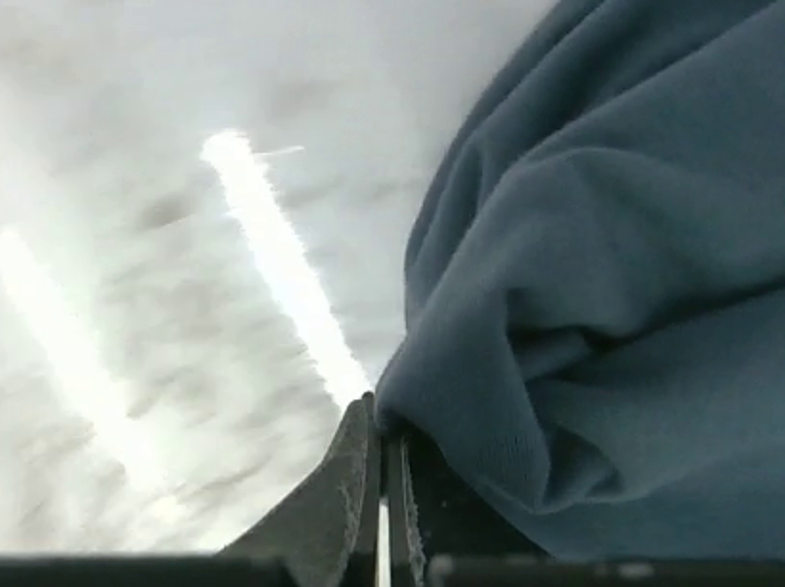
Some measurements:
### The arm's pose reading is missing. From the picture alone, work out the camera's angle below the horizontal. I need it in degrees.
approx. 67°

